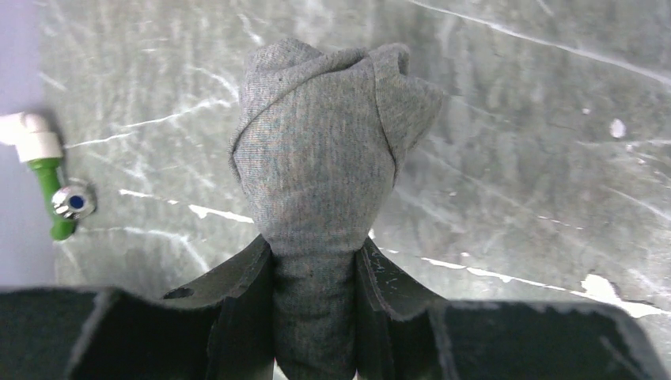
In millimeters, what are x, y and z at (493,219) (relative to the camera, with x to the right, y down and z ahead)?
(89, 15, 191)

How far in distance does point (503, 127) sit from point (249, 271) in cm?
15.7

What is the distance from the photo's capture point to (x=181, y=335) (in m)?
0.049

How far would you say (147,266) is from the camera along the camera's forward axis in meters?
0.354

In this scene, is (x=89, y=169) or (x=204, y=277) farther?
(x=89, y=169)

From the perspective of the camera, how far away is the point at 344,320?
116 millimetres

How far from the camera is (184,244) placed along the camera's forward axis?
32.1 cm

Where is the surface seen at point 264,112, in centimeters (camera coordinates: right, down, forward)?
(-2.1, -2.4, 10.3)

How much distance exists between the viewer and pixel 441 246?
0.677 feet

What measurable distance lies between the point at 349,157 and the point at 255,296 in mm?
49

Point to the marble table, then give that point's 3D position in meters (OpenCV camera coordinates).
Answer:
(514, 119), at (0.096, -0.039, 0.180)

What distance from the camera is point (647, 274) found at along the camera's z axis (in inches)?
6.35

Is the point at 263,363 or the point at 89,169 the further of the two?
the point at 89,169

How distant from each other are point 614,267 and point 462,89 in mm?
118

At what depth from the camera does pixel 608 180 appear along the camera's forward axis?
0.164 m

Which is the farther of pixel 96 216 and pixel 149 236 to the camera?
pixel 96 216

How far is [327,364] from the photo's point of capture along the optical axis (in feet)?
0.373

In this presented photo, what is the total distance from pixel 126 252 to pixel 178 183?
12.4cm
